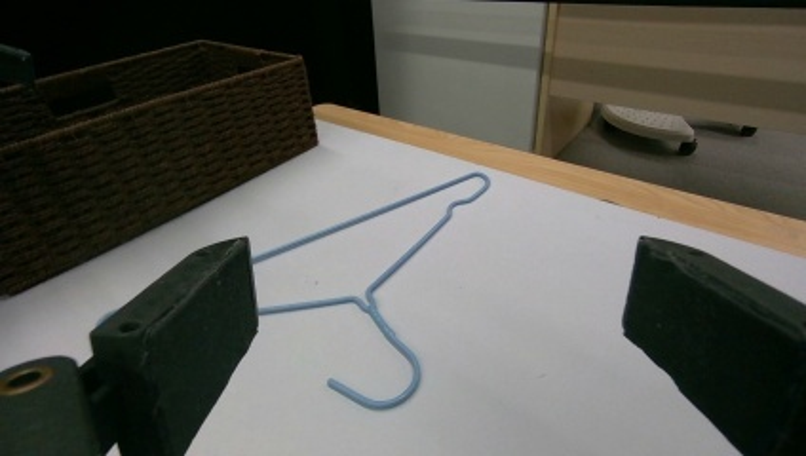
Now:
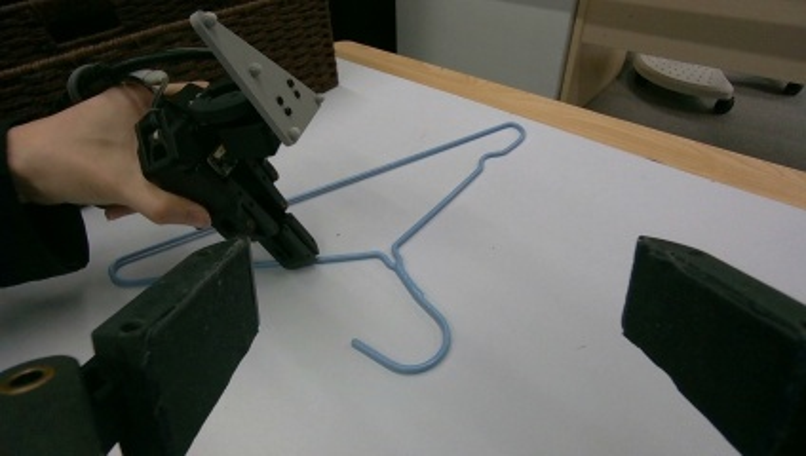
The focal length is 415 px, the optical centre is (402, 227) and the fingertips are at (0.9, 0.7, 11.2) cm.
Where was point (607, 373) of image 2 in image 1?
[567, 399]
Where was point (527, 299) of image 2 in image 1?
[492, 334]
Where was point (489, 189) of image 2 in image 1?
[457, 233]
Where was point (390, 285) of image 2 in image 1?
[364, 327]
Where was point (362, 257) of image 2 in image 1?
[337, 302]
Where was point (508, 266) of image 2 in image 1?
[474, 304]
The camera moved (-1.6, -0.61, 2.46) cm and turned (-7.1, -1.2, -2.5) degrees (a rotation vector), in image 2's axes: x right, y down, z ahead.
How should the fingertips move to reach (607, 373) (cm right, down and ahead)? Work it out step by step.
In image 1: (567, 399)
Lens distortion: small
With the camera's turn undone = (567, 399) rotated by (7.1, 1.2, 2.5) degrees = (563, 349)
Disparity in x = 563 - 607 = -44 px
Pixels from centre = 563 - 402 = 161 px
Depth = (focal length · move right - pixels from centre · move ahead) / disparity = (415 · (-1.6) - 161 · 2.46) / (-44) = (-664 - 396.06) / (-44) = -1060.06 / (-44) = 24.1 cm
Right of the camera ≈ 12.0 cm
Down from the camera ≈ 8.6 cm
From the fingertips = (right, down, depth) - fingertips = (12.0, 8.6, 24.1) - (0.9, 0.7, 11.2) = (11.1, 7.9, 12.9) cm
Would the fingertips close on that exact spot? no
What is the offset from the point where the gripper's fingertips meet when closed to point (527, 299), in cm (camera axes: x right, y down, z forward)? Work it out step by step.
In image 1: (492, 334)
Lens distortion: small
With the camera's turn undone = (492, 334) rotated by (7.1, 1.2, 2.5) degrees = (495, 285)
Disparity in x = 495 - 527 = -32 px
Pixels from centre = 495 - 402 = 93 px
Depth = (focal length · move right - pixels from centre · move ahead) / disparity = (415 · (-1.6) - 93 · 2.46) / (-32) = (-664 - 228.78) / (-32) = -892.78 / (-32) = 27.9 cm
Right of the camera = (x - centre x) · depth / focal length = (527 - 402) · 27.9 / 415 = 8.4 cm
Down from the camera = (y - centre y) · depth / focal length = (299 - 227) · 27.9 / 415 = 4.8 cm
From the fingertips = (right, down, depth) - fingertips = (8.4, 4.8, 27.9) - (0.9, 0.7, 11.2) = (7.5, 4.1, 16.7) cm
Would the fingertips close on that exact spot? no
